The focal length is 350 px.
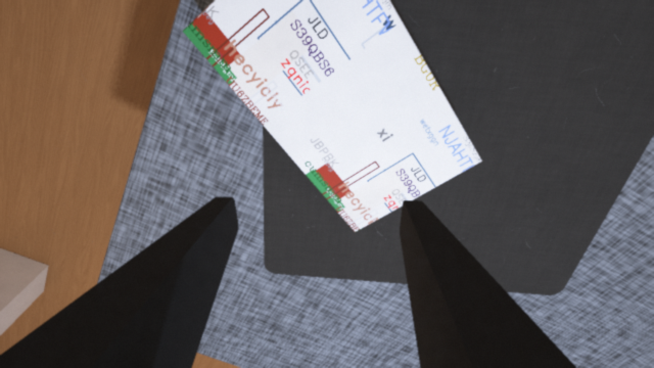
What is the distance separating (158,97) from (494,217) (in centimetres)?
41.7

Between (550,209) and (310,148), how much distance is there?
316mm

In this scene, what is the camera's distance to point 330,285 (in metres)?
0.50

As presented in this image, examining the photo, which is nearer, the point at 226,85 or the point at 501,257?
the point at 226,85

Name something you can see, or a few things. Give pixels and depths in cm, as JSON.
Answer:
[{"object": "box", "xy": [339, 97], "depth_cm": 29.6}]

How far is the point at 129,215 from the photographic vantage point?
0.45m

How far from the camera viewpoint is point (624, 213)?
0.43 metres

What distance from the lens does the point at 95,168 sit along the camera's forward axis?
116.7 centimetres

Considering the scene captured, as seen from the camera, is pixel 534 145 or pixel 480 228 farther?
pixel 480 228

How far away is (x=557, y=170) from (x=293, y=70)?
0.33 metres

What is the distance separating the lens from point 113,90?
3.397ft

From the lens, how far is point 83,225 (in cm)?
128.8

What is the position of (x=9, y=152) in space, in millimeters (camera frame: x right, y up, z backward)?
(-1053, 103, -1147)

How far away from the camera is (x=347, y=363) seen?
59.0 centimetres

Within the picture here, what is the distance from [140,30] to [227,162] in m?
0.78

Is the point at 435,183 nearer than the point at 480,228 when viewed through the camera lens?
Yes

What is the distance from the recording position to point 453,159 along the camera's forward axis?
32.2 cm

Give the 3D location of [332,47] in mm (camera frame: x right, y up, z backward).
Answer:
(4, 109, -276)
